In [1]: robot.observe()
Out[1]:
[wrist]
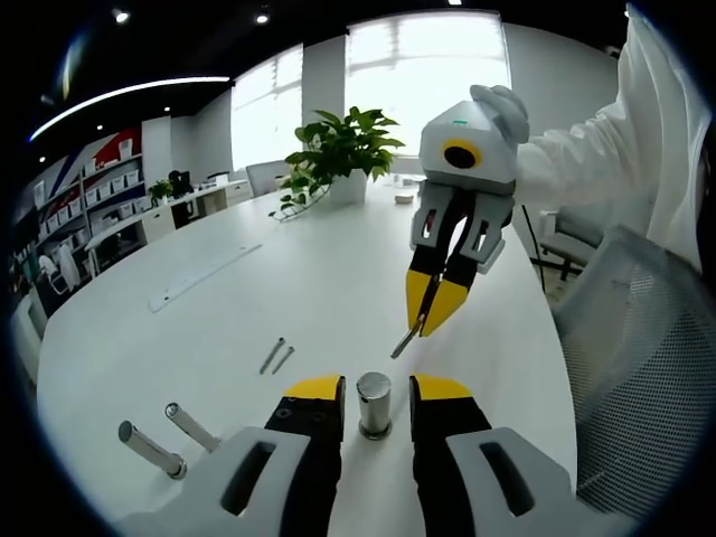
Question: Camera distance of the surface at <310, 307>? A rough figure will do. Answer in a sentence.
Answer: Measured from the camera, the surface at <310, 307> is 12 inches away.

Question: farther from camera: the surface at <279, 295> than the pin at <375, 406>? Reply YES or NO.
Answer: YES

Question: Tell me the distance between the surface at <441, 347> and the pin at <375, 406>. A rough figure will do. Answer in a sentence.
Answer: A straight line from the surface at <441, 347> to the pin at <375, 406> would be 5 inches long.

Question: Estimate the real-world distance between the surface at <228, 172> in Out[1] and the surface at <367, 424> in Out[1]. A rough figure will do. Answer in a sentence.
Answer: Going straight from the surface at <228, 172> in Out[1] to the surface at <367, 424> in Out[1] covers 166 inches.

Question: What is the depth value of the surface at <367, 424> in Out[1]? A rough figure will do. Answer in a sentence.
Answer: The depth at the surface at <367, 424> in Out[1] is 6 inches.

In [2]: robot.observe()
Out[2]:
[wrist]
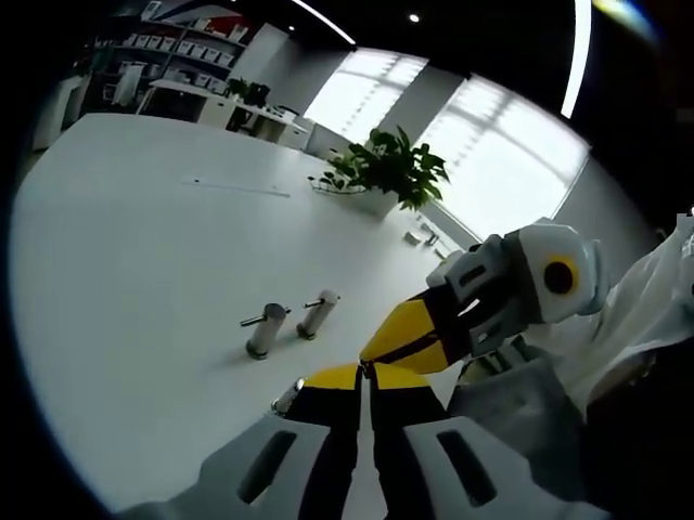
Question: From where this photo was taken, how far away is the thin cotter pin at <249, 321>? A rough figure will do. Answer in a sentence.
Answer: From the viewpoint of this photo, the thin cotter pin at <249, 321> is 6 inches away.

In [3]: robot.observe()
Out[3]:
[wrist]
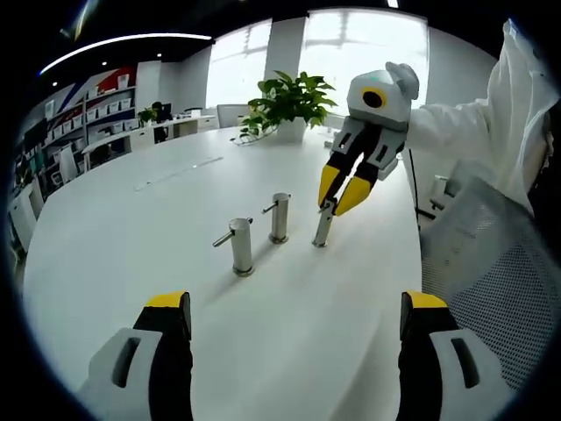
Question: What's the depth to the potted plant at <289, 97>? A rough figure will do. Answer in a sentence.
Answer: The camera sees the potted plant at <289, 97> at a depth of 28 inches.

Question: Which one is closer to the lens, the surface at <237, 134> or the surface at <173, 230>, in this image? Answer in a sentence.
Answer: Of the surface at <237, 134> and the surface at <173, 230>, the shallower in depth is the surface at <173, 230>.

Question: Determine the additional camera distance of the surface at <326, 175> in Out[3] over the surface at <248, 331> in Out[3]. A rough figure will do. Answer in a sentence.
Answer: Behind the surface at <248, 331> in Out[3], at a greater camera distance, sits the surface at <326, 175> in Out[3], by 2 inches.

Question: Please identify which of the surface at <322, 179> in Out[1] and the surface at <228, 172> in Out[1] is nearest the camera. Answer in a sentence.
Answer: Out of the surface at <322, 179> in Out[1] and the surface at <228, 172> in Out[1], closest to the camera is the surface at <322, 179> in Out[1].

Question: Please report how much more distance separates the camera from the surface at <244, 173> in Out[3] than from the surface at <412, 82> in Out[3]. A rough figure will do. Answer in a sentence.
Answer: The depth of the surface at <244, 173> in Out[3] exceeds that of the surface at <412, 82> in Out[3] by 13 inches.

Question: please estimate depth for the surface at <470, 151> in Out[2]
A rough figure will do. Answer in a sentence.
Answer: The surface at <470, 151> in Out[2] appears at a camera distance of 84 inches.

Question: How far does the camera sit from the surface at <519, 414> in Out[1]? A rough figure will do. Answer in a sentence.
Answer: Judging by eye, the surface at <519, 414> in Out[1] is 6 inches from the camera.

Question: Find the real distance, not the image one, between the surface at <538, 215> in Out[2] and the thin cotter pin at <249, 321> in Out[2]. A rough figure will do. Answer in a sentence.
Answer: Measured in 3D, the distance from the surface at <538, 215> in Out[2] to the thin cotter pin at <249, 321> in Out[2] is 102 inches.

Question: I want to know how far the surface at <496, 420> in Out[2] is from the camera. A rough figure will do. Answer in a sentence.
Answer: The range from the camera to the surface at <496, 420> in Out[2] is 9 inches.

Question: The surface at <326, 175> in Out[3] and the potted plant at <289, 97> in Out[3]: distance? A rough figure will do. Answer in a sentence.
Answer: Taking depth into account, the surface at <326, 175> in Out[3] and the potted plant at <289, 97> in Out[3] are 27 inches apart.

